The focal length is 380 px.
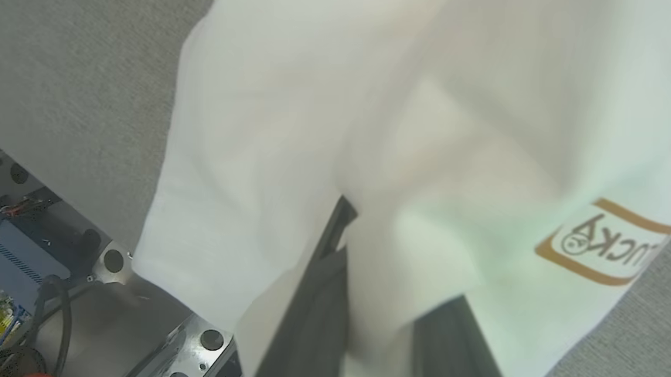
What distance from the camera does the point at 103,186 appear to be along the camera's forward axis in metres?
0.203

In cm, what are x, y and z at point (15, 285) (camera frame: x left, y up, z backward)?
(44.0, -13.4, -55.3)

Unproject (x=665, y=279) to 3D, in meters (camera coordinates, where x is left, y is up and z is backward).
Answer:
(-0.129, -0.036, -0.140)

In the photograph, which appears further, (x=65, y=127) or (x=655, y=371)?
(x=65, y=127)

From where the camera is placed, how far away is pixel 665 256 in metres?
0.138

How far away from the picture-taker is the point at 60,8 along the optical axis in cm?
18.0

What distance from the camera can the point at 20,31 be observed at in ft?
0.624

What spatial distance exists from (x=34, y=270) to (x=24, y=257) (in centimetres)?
2.2

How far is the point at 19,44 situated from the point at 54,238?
0.447 m

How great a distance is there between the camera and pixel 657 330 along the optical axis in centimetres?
14.5

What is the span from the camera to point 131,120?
18.6 cm

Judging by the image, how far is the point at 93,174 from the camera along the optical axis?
20.2 cm

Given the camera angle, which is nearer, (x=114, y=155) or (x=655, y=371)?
(x=655, y=371)

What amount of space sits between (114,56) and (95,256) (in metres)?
0.473

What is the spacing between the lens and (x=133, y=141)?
7.46 inches

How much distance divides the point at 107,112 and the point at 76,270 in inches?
17.91
